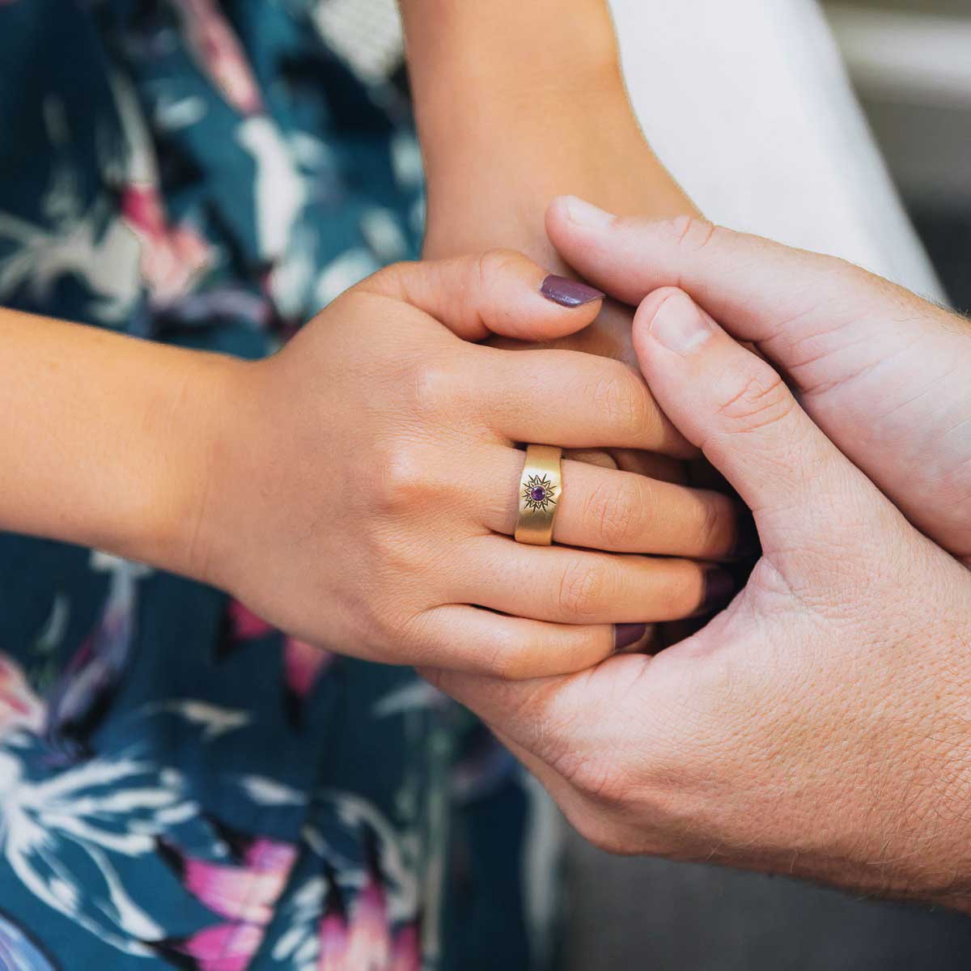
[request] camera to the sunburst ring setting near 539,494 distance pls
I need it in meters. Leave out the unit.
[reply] 0.279
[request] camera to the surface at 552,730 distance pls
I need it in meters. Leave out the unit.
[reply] 0.296
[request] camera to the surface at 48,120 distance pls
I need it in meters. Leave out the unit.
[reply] 0.352
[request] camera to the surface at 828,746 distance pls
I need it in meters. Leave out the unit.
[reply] 0.289
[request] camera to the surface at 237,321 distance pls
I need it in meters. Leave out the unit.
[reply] 0.353
